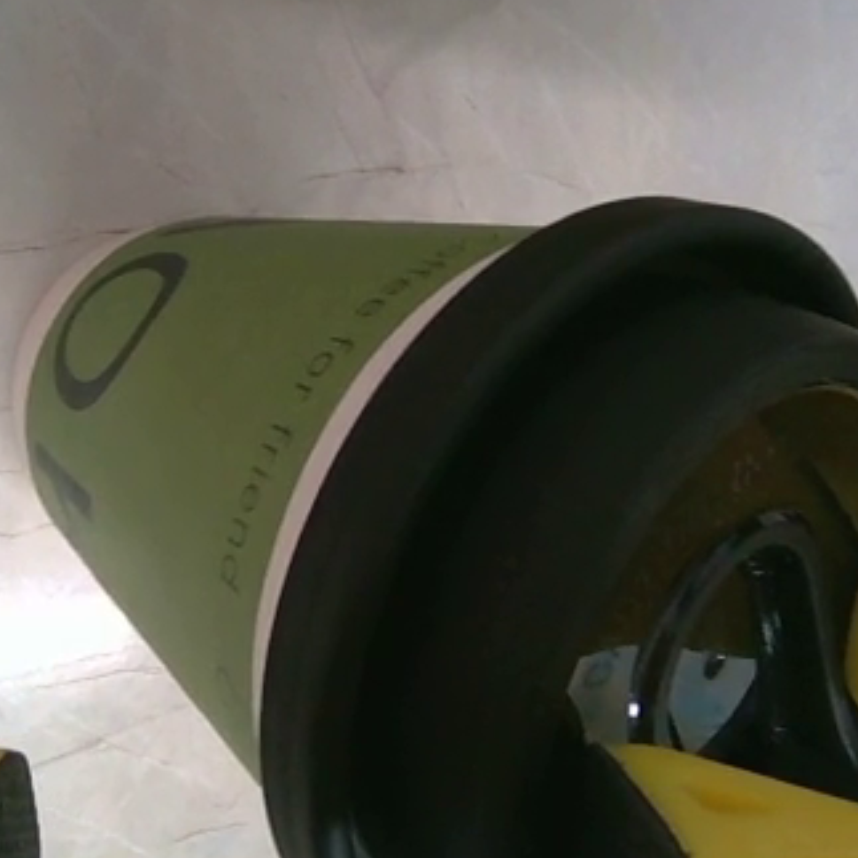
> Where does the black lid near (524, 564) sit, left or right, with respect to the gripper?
right
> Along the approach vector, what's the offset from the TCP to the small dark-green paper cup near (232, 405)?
about 3.3 cm
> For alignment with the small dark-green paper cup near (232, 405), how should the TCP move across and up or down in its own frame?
0.7 cm to the left and 2.3 cm up
